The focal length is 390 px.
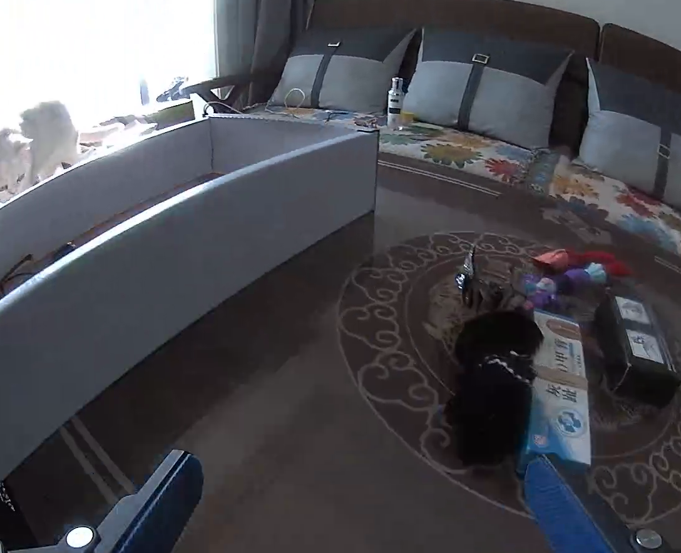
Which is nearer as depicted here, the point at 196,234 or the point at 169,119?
the point at 196,234

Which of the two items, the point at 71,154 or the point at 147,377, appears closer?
the point at 147,377

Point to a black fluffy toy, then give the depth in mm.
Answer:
(492,390), 186 mm

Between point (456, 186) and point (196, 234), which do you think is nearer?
point (196, 234)

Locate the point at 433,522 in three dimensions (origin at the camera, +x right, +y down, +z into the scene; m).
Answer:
(0.046, 0.121, 0.159)

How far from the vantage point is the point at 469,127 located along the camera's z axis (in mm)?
1187

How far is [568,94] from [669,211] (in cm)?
53.6

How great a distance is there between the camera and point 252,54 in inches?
64.18

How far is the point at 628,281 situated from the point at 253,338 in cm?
40.1

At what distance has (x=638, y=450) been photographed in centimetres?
18.0

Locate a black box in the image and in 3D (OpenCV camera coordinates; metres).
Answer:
[639,352], at (0.215, 0.045, 0.213)

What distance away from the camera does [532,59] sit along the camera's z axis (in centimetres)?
105.0

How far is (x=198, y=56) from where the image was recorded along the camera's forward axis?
1653 mm

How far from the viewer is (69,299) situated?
0.19m

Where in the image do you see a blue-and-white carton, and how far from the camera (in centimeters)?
(558, 396), 19.3 centimeters

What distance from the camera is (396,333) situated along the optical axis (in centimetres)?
27.7

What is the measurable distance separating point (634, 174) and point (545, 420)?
45.87 inches

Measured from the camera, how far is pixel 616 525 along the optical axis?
55mm

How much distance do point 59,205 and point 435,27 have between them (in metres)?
1.47

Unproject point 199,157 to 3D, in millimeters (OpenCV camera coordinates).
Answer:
(-220, -193, 562)
